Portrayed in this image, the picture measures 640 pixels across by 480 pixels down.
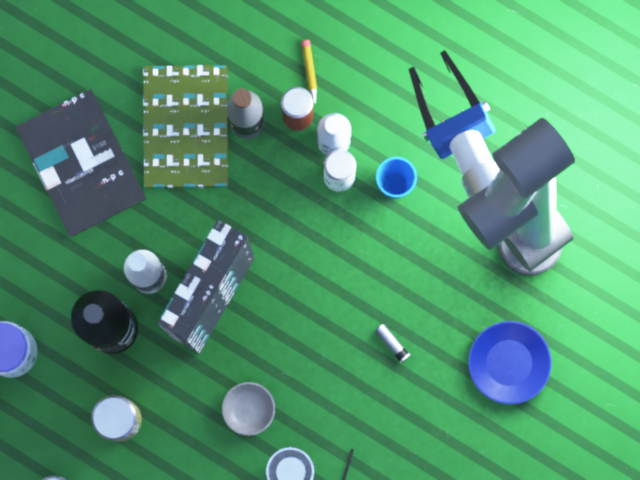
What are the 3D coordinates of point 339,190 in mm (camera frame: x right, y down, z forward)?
(34, -85, 3587)

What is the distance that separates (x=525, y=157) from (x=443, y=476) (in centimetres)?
75.2

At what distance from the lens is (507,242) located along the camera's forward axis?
11.392ft

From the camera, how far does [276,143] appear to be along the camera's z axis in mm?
3615

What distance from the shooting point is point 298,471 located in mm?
3545

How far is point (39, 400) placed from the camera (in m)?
3.56

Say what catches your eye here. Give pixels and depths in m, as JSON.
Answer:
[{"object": "bottle", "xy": [145, 271], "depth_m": 3.396}, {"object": "battery", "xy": [392, 343], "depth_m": 3.553}]

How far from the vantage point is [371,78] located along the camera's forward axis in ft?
11.90

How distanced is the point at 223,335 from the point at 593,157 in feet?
2.33

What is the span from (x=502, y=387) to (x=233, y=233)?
0.59m

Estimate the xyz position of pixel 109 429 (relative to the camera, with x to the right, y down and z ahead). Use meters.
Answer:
(-0.348, 0.313, 3.448)

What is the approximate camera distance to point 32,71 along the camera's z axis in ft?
11.91

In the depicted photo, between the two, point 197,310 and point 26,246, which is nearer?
point 197,310

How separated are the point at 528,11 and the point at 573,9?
0.258ft

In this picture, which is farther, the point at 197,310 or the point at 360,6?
the point at 360,6

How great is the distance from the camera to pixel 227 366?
3570 millimetres

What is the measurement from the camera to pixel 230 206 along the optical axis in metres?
3.60

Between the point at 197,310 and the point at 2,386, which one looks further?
the point at 2,386
